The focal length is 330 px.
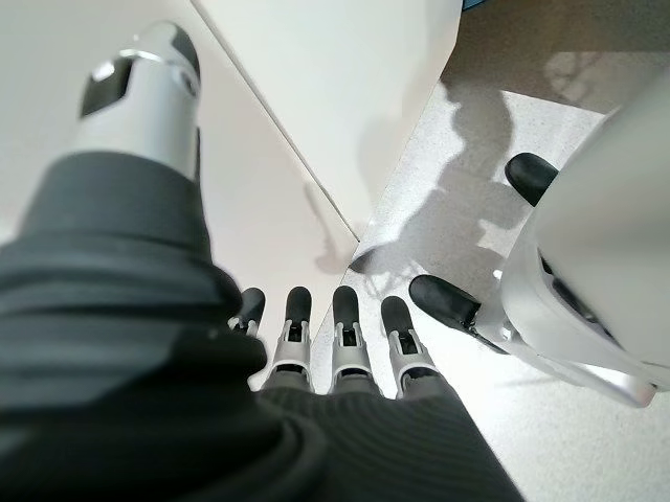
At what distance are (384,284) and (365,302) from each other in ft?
0.161

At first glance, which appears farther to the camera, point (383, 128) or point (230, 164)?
point (383, 128)

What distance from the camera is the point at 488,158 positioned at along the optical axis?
627 mm

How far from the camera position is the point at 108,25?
11.6cm

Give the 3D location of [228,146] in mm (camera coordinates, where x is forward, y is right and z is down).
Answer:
(193, -50, -50)

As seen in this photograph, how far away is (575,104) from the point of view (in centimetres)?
61.3

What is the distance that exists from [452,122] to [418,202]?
0.176m

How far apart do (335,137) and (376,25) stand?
101mm

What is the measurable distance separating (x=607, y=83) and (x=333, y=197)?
0.607 meters

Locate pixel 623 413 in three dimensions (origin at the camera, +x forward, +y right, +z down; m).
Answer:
(0.503, 0.467, 0.274)

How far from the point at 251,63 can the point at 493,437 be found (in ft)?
2.102

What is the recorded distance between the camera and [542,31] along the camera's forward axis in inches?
25.83

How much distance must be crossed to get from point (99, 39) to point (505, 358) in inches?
25.80

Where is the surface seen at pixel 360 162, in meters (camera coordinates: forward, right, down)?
(0.407, 0.059, -0.087)

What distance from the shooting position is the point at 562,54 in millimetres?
637

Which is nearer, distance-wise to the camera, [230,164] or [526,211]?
[230,164]

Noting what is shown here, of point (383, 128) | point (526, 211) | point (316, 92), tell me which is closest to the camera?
point (316, 92)

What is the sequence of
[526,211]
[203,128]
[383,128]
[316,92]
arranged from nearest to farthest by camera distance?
1. [203,128]
2. [316,92]
3. [383,128]
4. [526,211]

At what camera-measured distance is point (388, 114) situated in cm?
42.6

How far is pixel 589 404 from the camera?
1.696 feet

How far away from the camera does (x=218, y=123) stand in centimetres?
17.8

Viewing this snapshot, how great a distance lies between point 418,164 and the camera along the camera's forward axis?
0.655 m

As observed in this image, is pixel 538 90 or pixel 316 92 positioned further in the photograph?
pixel 538 90
